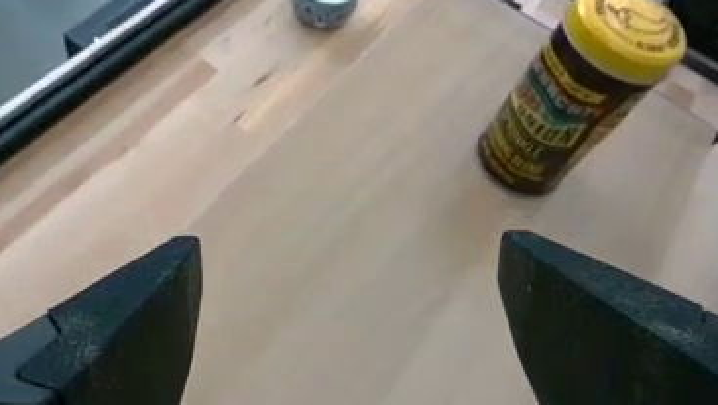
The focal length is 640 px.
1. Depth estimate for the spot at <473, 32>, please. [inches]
16.2in
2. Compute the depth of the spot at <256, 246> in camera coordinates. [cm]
30.2cm
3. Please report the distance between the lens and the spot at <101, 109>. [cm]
48.6cm
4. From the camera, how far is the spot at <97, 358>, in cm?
6.3cm
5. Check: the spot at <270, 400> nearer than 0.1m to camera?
no
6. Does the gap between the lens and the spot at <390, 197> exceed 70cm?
no
